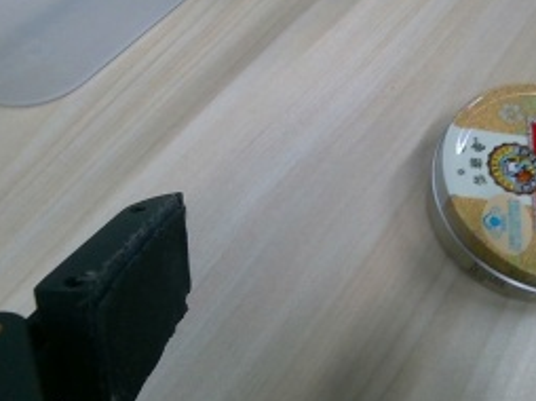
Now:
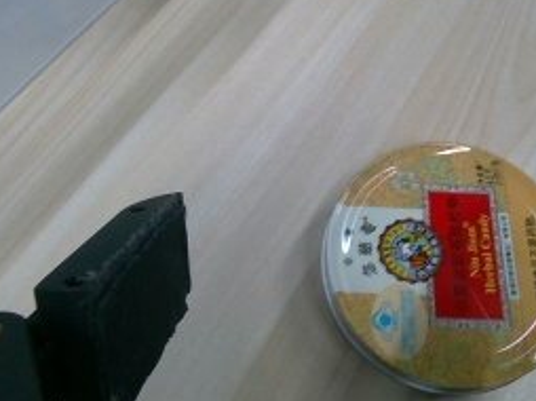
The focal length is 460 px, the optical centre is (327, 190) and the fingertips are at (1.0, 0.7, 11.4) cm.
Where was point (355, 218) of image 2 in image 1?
[466, 137]
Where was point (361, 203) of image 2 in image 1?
[472, 126]
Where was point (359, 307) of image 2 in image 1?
[471, 208]
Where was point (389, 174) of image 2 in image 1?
[496, 105]
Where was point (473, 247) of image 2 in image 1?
out of view
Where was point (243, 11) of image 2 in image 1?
out of view
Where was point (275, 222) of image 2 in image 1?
[381, 149]
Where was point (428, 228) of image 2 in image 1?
[532, 152]
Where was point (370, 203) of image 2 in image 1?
[479, 127]
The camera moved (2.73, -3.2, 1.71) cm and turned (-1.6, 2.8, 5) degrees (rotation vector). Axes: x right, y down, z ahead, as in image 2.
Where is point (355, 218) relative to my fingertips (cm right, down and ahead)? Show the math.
Same point in image 1: (466, 137)
Lens distortion: small
With the camera's turn undone = (466, 137) rotated by (1.6, -2.8, -5) degrees = (437, 114)
Disparity in y = 114 - 218 = -104 px
Pixels from centre = 114 - 190 = -76 px
Depth = (focal length * move down - pixels from centre * move ahead) / disparity = (460 * (-3.2) - (-76) * 1.71) / (-104) = (-1472 - (-129.96)) / (-104) = -1342.04 / (-104) = 12.9 cm
Right of the camera = (x - centre x) * depth / focal length = (355 - 327) * 12.9 / 460 = 0.8 cm
Down from the camera = (y - centre y) * depth / focal length = (218 - 190) * 12.9 / 460 = 0.8 cm
From the fingertips = (right, down, depth) - fingertips = (0.8, 0.8, 12.9) - (1.0, 0.7, 11.4) = (-0.2, 0.1, 1.5) cm
If I closed now, would that point be between the fingertips? maybe
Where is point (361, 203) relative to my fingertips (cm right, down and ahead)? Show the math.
Same point in image 1: (472, 126)
Lens distortion: small
With the camera's turn undone = (472, 126) rotated by (1.6, -2.8, -5) degrees = (442, 103)
Disparity in y = 103 - 203 = -100 px
Pixels from centre = 103 - 190 = -87 px
Depth = (focal length * move down - pixels from centre * move ahead) / disparity = (460 * (-3.2) - (-87) * 1.71) / (-100) = (-1472 - (-148.77)) / (-100) = -1323.23 / (-100) = 13.2 cm
Right of the camera = (x - centre x) * depth / focal length = (361 - 327) * 13.2 / 460 = 1.0 cm
Down from the camera = (y - centre y) * depth / focal length = (203 - 190) * 13.2 / 460 = 0.4 cm
From the fingertips = (right, down, depth) - fingertips = (1.0, 0.4, 13.2) - (1.0, 0.7, 11.4) = (0.0, -0.3, 1.8) cm
If I closed now, would that point be between the fingertips? no
